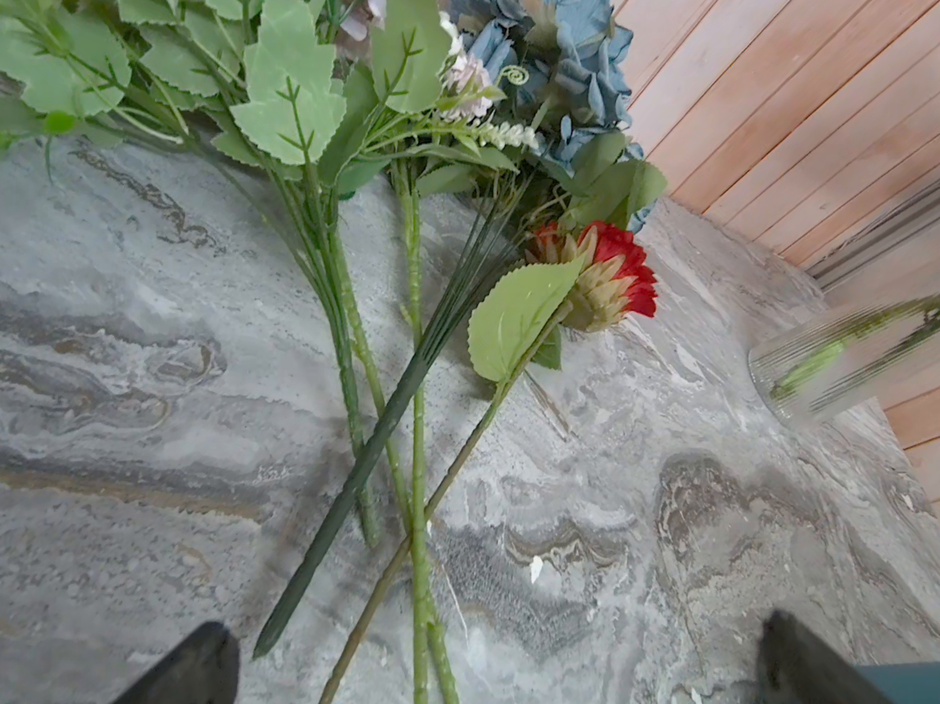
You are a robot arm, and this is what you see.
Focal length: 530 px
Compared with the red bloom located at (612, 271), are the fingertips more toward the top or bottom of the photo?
The fingertips are nearer the bottom of the photo than the red bloom located at (612, 271).
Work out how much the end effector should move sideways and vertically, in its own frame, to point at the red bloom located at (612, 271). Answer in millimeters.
Move 76 mm to the right and 22 mm down.
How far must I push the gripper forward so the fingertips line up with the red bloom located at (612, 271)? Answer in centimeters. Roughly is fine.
I'd say 24 cm.
